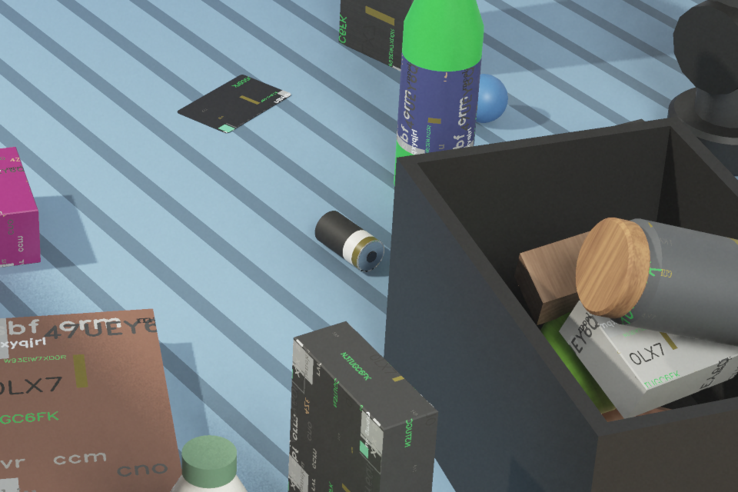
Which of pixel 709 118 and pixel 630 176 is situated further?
pixel 709 118

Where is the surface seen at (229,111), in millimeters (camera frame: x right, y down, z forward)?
(-114, -110, 1738)

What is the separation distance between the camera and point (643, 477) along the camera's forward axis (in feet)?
3.768

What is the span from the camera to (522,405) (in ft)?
3.984

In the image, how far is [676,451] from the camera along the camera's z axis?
1.147m

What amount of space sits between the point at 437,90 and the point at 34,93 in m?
0.368

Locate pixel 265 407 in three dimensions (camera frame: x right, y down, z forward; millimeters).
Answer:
(-68, 107, 1407)

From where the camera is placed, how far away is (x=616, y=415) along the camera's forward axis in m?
1.361

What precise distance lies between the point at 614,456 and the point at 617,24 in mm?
839

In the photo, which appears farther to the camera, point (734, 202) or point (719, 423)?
point (734, 202)

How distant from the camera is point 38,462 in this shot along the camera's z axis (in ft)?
4.283

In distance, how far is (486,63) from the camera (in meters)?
1.832

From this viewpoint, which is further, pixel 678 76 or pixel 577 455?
pixel 678 76

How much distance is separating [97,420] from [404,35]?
0.408 m

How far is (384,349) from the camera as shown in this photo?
143.4 cm

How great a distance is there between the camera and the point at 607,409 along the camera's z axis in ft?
4.359

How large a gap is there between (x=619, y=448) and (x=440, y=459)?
0.812 ft
